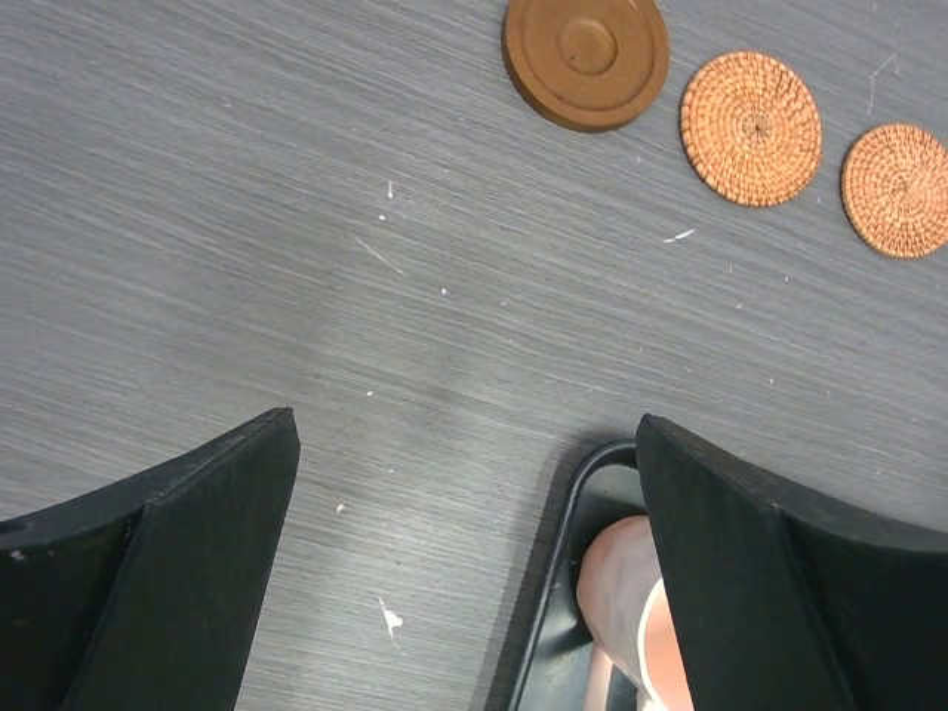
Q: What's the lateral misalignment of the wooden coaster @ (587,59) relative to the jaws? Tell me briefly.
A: 7.2 cm right.
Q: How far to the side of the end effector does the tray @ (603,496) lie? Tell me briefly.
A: Roughly 8.0 cm right.
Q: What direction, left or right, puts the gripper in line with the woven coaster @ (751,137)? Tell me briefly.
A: Going by the photo, right.
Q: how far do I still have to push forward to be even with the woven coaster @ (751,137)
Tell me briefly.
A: Approx. 27.8 cm.
